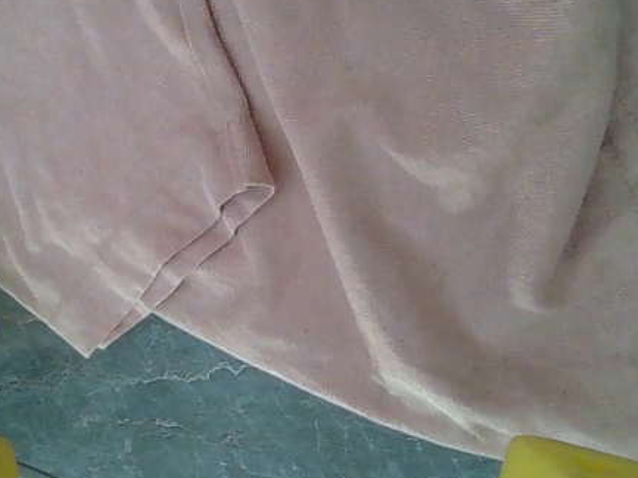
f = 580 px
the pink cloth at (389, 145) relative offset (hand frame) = 1 in right / 1 in up / 3 in forward
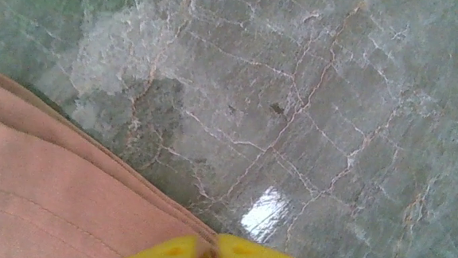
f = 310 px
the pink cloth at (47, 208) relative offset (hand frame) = 2 in left / 0 in up / 1 in forward
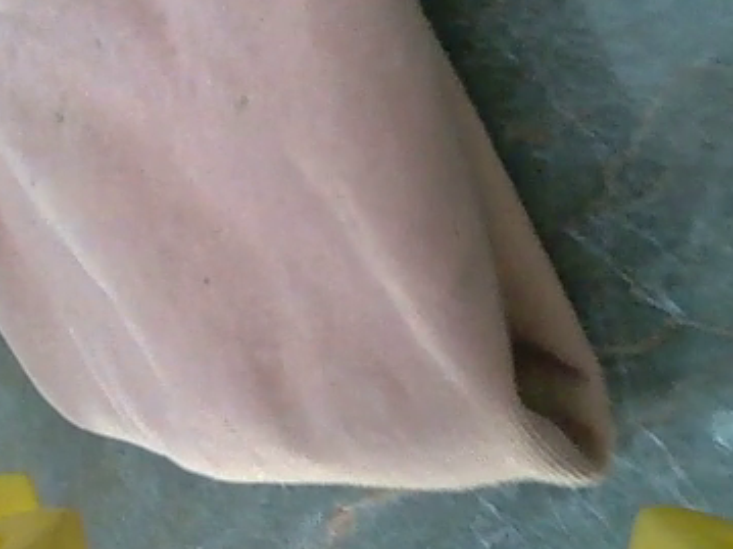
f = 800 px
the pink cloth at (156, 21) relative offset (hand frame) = 1 in left / 2 in up / 3 in forward
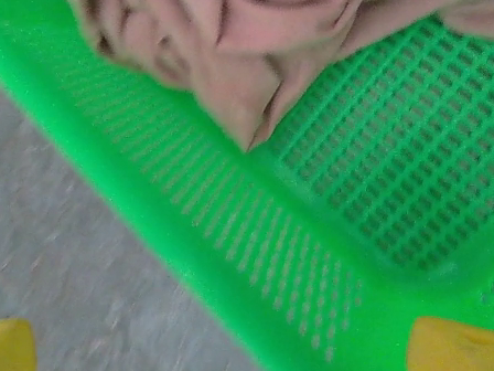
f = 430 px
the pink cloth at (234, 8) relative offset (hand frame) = 0 in right / 2 in up / 5 in forward
